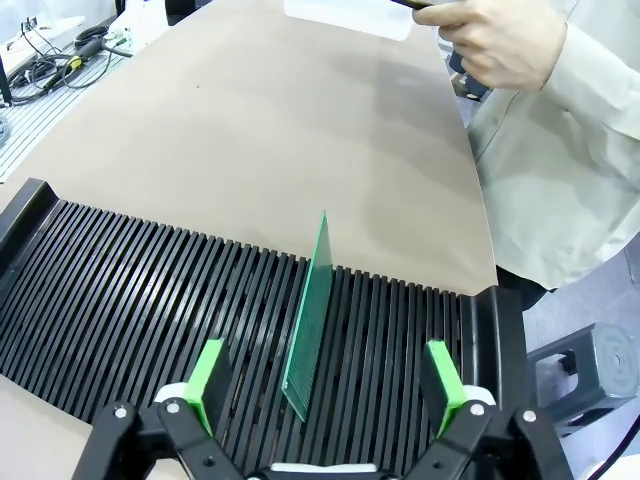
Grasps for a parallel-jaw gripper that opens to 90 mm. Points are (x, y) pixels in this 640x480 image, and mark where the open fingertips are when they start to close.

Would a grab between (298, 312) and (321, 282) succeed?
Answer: No

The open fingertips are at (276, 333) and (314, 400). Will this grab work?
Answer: No

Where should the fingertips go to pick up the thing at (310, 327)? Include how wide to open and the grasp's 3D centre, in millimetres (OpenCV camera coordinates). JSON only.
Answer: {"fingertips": [[275, 333], [324, 344]], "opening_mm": 31, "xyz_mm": [-12, 55, 212]}

